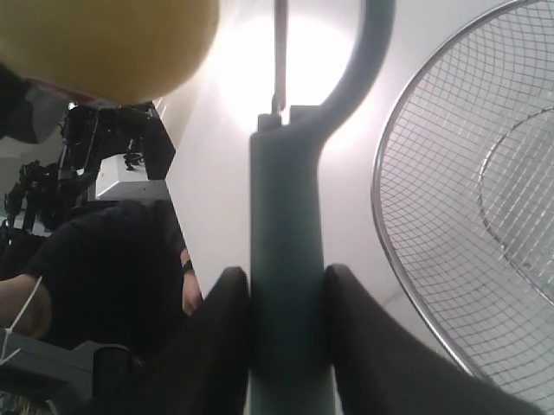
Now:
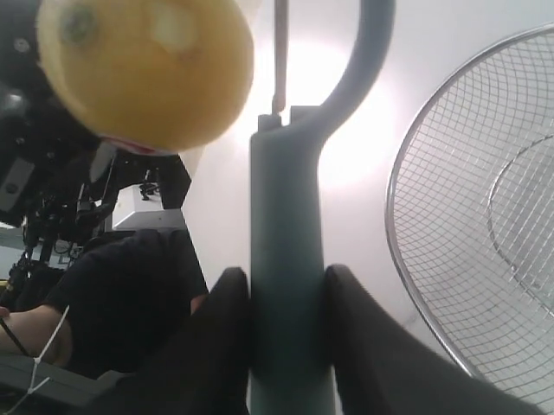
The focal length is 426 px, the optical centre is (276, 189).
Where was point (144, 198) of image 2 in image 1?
[129, 168]
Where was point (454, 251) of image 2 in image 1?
[441, 227]
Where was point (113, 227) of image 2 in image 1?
[97, 197]
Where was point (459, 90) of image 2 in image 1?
[453, 58]
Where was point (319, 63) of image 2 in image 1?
[307, 28]
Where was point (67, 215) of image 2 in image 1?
[48, 184]
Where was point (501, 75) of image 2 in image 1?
[498, 43]
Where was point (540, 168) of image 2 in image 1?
[535, 143]
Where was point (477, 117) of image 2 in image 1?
[471, 87]
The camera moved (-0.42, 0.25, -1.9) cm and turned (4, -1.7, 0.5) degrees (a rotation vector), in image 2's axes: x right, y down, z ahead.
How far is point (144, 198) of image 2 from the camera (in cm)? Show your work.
In image 1: (129, 168)
Lens distortion: small
With the camera's turn undone = (129, 168) rotated by (-4, 1.7, -0.5) degrees = (143, 199)
Parallax in x = 143 - 144 = -1 px, too small to triangulate
Depth ≈ 200.4 cm
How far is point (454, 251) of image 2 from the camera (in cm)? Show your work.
In image 1: (441, 227)
Lens distortion: small
With the camera's turn undone = (441, 227) rotated by (-4, 1.7, -0.5) degrees = (458, 256)
Parallax in y = 256 - 251 = 5 px, too small to triangulate
Depth ≈ 35.0 cm
